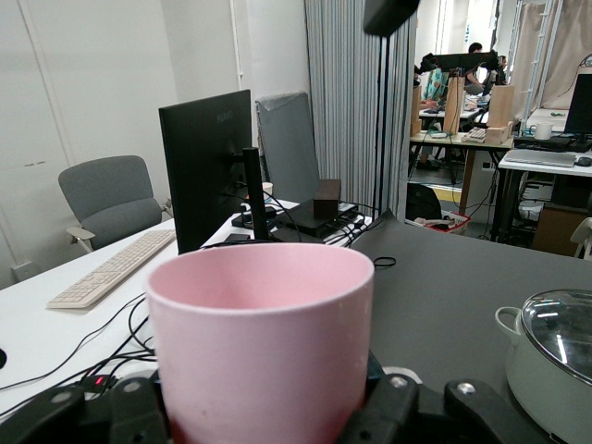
Where in the image can you see a pink cup? It may not be in the frame, in which case answer 'NOT_FOUND'.
Answer: column 264, row 343
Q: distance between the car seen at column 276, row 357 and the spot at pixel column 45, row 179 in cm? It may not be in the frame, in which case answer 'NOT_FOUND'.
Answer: NOT_FOUND
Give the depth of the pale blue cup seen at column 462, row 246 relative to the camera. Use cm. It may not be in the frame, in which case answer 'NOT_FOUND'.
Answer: NOT_FOUND
In this image, which is closer: the spot at pixel column 87, row 109 or the spot at pixel column 329, row 214?
Answer: spot at pixel column 329, row 214
